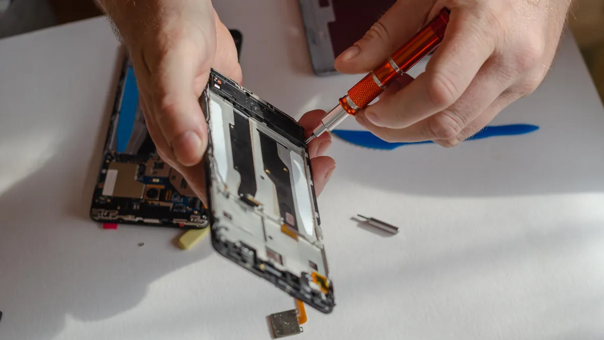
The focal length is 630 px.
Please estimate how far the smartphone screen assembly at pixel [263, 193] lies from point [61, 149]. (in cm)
22.4 cm
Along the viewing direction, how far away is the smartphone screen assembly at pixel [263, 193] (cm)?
35.4 cm
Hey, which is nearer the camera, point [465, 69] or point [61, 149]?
point [465, 69]
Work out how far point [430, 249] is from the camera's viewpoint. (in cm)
46.4 cm
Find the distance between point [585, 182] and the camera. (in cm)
49.5 cm
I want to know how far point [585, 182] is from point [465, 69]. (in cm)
19.9 cm
